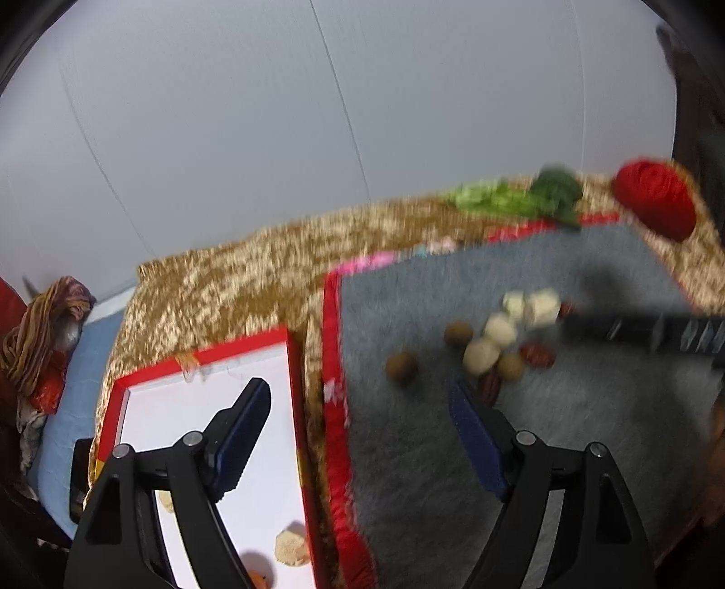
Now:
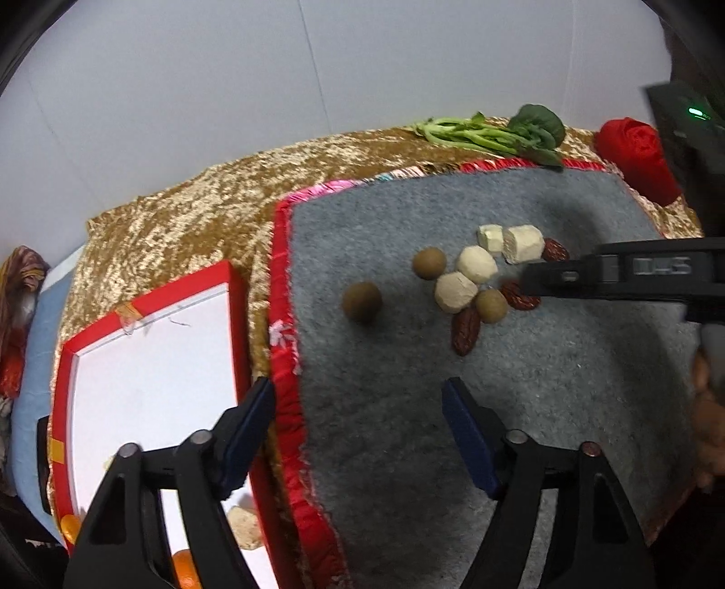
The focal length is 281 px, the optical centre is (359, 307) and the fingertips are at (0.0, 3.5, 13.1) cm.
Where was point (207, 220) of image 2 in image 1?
[261, 285]
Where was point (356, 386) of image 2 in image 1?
[395, 438]
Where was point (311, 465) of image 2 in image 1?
[354, 499]
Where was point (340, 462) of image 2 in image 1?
[379, 497]
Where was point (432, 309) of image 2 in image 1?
[460, 373]
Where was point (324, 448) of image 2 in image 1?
[367, 486]
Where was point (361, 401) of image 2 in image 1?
[399, 449]
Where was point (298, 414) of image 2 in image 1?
[346, 458]
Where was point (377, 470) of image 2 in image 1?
[409, 504]
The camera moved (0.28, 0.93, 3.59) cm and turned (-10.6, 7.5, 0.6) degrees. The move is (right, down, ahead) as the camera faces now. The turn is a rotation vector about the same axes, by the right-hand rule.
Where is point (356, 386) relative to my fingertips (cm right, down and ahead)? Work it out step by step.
Same point in image 1: (395, 438)
Lens distortion: small
Without the rotation = (395, 438) rotated by (10.6, -7.5, -0.6) degrees = (358, 378)
Disparity in y = 378 − 386 = -8 px, too small to triangulate
Depth by eye ≈ 15.2 cm
Right of the camera = (x − centre x) × depth ÷ focal length = (356 − 359) × 15.2 ÷ 281 = -0.2 cm
Down from the camera = (y − centre y) × depth ÷ focal length = (386 − 307) × 15.2 ÷ 281 = 4.3 cm
Offset = (right, down, depth) − fingertips = (-0.2, 4.3, 15.2) − (0.0, 3.5, 13.1) = (-0.2, 0.8, 2.1) cm
Between the fingers? no
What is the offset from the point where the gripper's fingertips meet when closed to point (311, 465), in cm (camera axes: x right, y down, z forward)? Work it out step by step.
Same point in image 1: (354, 499)
Lens distortion: too large to triangulate
Depth by eye ≈ 12.5 cm
Right of the camera ≈ -2.5 cm
Down from the camera ≈ 8.1 cm
Offset = (right, down, depth) − fingertips = (-2.5, 8.1, 12.5) − (0.0, 3.5, 13.1) = (-2.5, 4.6, -0.6) cm
Between the fingers? no
